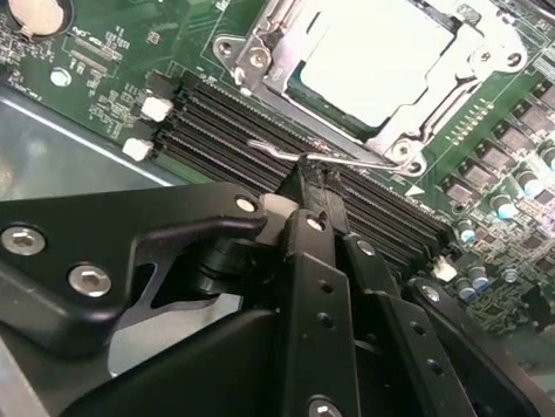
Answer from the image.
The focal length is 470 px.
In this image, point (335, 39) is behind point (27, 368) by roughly 10.3 centimetres.
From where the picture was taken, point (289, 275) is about 9.2 centimetres away.
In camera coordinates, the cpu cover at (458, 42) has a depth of 16.6 centimetres.
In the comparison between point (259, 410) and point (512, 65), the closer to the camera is point (259, 410).
